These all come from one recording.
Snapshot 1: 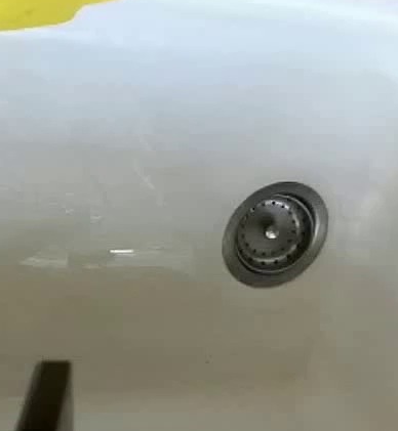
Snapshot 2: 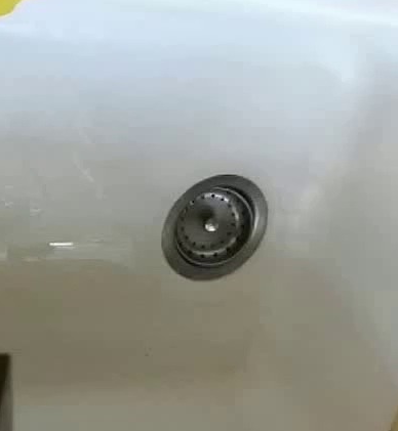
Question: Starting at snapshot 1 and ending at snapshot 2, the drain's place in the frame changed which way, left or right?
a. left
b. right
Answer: a. left

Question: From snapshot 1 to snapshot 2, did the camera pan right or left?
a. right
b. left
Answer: a. right

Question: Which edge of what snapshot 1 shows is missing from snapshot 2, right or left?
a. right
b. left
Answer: b. left

